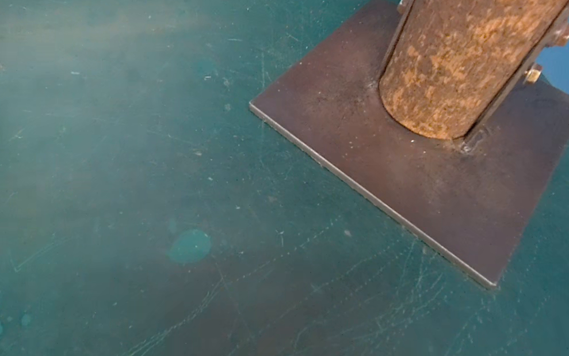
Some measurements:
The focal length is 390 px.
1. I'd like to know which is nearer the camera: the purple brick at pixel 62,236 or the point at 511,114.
I can't spot any purple brick.
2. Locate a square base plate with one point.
427,170
